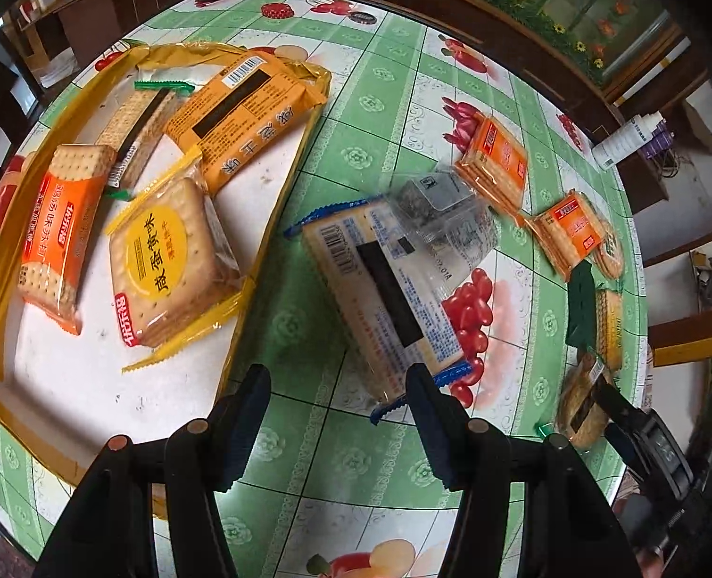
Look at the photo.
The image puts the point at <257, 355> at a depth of 0.141 m.
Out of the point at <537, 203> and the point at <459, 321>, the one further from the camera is the point at <537, 203>.
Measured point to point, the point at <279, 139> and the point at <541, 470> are 0.211 m apart.
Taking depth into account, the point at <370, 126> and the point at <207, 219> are 0.147 m apart.
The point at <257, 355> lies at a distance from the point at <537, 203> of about 0.269 m.
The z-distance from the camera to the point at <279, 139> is 0.169 m.
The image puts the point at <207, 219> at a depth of 0.110 m.
